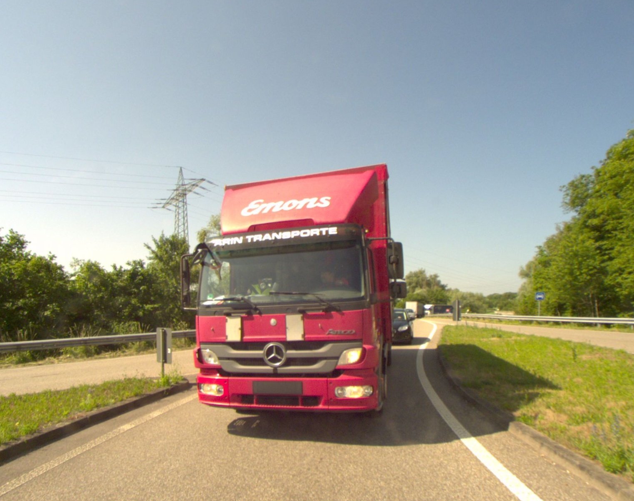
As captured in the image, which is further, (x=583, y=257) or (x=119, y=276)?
(x=583, y=257)

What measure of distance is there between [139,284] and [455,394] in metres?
22.3

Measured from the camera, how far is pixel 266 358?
13.3 ft

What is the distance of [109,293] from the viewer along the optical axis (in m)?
19.8

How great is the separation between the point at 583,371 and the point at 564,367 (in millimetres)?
767

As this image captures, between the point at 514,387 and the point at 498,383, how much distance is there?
1.00 ft

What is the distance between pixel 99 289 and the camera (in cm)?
1989

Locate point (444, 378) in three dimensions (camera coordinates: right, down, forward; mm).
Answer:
(2806, 2859, 8414)

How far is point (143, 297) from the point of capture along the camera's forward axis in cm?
2338

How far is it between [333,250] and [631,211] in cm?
3758

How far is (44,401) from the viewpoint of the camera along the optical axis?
6.09 metres

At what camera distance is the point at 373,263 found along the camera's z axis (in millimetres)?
5558

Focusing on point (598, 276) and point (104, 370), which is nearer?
point (104, 370)

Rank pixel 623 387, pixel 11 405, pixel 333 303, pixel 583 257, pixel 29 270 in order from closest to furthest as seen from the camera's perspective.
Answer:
pixel 333 303
pixel 11 405
pixel 623 387
pixel 29 270
pixel 583 257

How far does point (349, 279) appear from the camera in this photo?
17.8 feet

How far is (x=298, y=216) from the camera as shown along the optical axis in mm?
4836

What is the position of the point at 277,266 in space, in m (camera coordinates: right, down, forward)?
(-0.61, 0.26, 5.66)

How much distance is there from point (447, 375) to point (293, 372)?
5.40 meters

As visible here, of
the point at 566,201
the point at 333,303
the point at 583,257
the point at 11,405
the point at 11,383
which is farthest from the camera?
the point at 566,201

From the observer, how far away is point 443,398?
6.61 metres

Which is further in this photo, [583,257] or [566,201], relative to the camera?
[566,201]

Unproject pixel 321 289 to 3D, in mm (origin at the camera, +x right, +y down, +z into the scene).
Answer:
(32, 541, 5140)

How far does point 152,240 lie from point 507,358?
25107 mm
